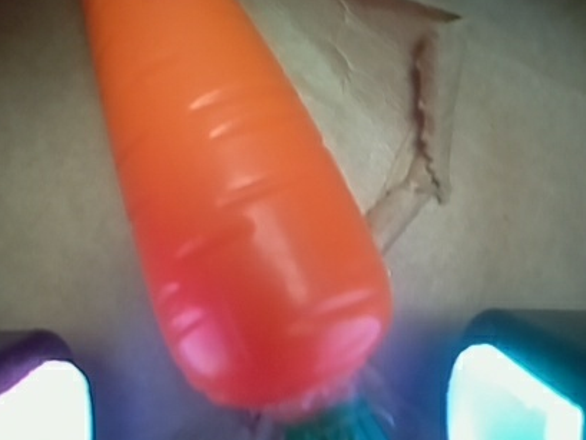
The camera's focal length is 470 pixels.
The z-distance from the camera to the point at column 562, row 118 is 0.108 meters.
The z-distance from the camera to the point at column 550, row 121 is 0.108 meters.
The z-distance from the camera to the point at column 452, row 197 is 0.104 meters.
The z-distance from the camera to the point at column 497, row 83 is 0.107 meters.
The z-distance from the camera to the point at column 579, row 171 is 0.107 meters.
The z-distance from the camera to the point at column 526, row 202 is 0.105 meters.
